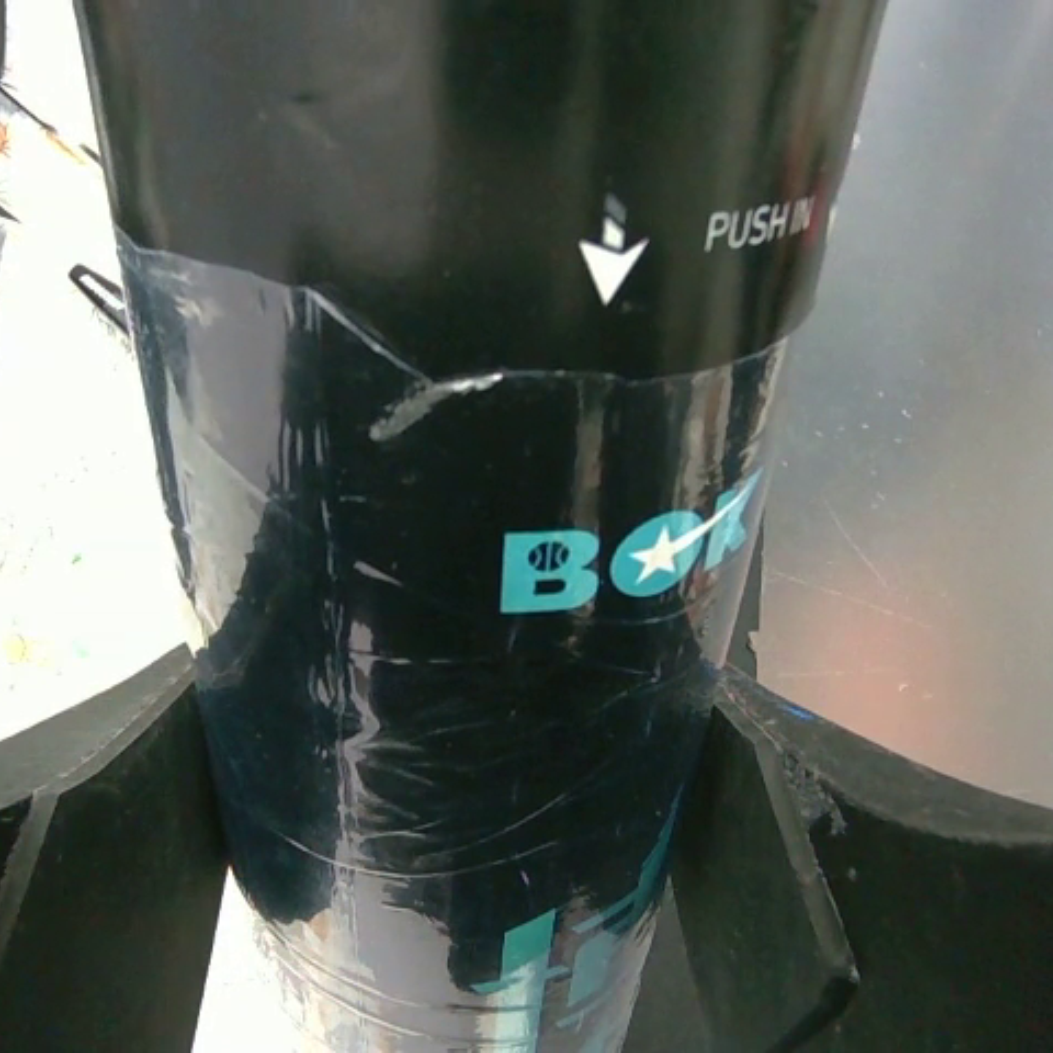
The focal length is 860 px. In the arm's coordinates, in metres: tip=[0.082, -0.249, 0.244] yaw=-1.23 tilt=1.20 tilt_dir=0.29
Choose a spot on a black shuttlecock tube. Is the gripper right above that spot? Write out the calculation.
Black shuttlecock tube: pixel (472, 262)
Spot straight below the gripper: (450, 638)
Error right in the picture: about -0.011 m, ignoring height (the point only appears right of the landing spot because of the viewpoint)
Error up in the picture: about 0.005 m
Picture right, in the arm's axes = (cos(yaw), sin(yaw)) = (cos(-1.23), sin(-1.23)) = (0.334, -0.942)
Picture up, in the arm's axes = (-sin(yaw), cos(yaw)) = (0.942, 0.334)
Move = error right * picture right + error up * picture up = -0.011 * (0.334, -0.942) + 0.005 * (0.942, 0.334) = (0.001, 0.012) m
New position = tip + move = (0.082, -0.249) + (0.001, 0.012) = (0.083, -0.237) m
Distance to move = sqrt(0.001^2 + 0.012^2) = 0.012 m
Lined up (within 0.02 m)? 0.012 < 0.02, so yes
